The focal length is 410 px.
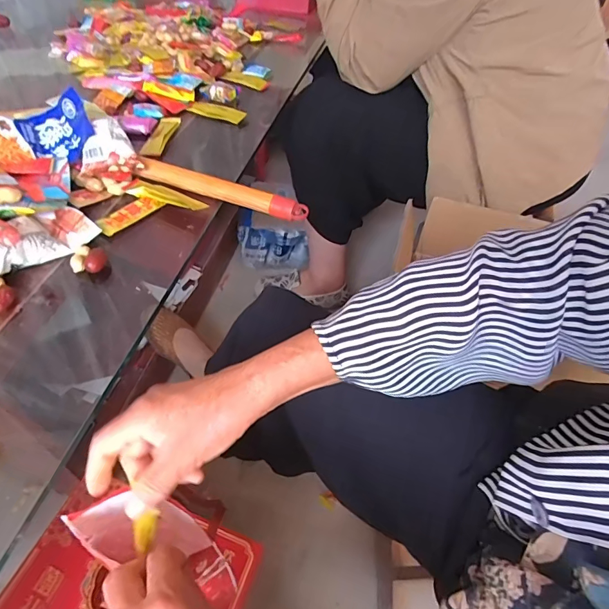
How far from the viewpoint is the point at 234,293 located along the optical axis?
3.577 feet

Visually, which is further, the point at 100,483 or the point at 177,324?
the point at 177,324

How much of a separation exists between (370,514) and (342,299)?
62.4 cm

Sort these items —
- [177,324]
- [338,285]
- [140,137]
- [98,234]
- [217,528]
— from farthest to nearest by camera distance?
[338,285] > [177,324] > [140,137] > [217,528] > [98,234]

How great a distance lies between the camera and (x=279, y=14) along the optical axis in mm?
1126

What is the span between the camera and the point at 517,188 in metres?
0.743

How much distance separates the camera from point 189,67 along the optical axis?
2.501ft

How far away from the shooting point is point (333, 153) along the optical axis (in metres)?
0.849

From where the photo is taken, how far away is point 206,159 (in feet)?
3.473

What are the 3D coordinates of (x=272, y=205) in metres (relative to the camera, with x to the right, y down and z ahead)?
(-0.040, -0.124, 0.513)

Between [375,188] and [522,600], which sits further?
[375,188]

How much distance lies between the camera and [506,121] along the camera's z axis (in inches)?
26.93

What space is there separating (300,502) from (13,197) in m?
0.636

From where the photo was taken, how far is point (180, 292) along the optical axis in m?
0.886

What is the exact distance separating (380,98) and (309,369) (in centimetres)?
63.9

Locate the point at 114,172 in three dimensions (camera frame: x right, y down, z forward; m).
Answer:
(-0.242, -0.167, 0.519)

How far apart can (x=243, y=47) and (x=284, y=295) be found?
0.763 metres

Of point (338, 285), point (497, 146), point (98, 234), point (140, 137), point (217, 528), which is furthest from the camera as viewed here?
point (338, 285)

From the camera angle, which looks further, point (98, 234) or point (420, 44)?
point (420, 44)

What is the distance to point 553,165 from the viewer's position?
0.723 meters

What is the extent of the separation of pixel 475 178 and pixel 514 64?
0.574ft

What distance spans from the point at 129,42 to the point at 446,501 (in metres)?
0.985

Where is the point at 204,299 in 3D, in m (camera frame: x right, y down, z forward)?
(-0.272, -0.012, 1.101)
